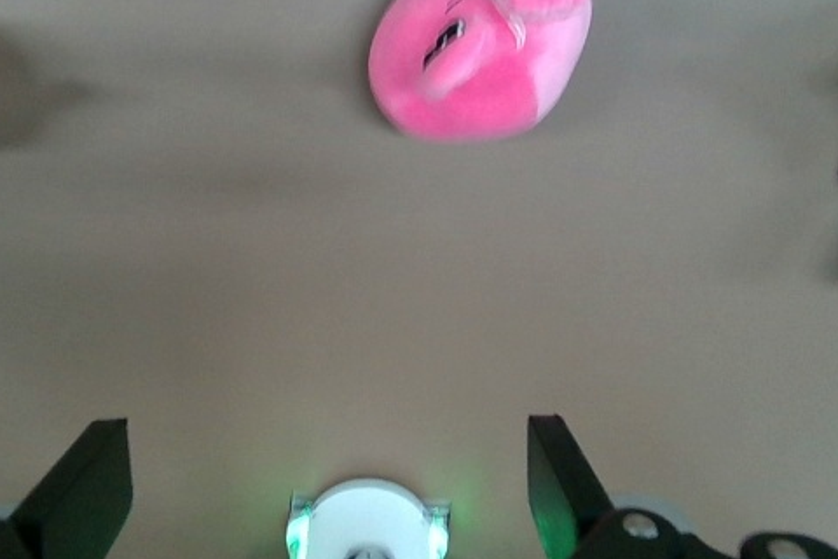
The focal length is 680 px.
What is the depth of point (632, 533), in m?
0.102
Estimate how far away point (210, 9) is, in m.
0.613
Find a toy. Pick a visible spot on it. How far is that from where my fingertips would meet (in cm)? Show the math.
Where the fingertips would meet: pixel (329, 427), depth: about 16.4 cm
Toy: pixel (477, 46), depth: about 43.9 cm
Forward = object depth - fingertip depth = 43.9 - 16.4 = 27.5 cm
Right of the fingertips: about 7.8 cm
Down from the fingertips: about -14.7 cm
Total distance = sqrt(forward^2 + right^2 + down^2) = sqrt(27.5^2 + 7.8^2 + (-14.7)^2) = 32.1 cm
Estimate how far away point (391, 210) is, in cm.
67.0
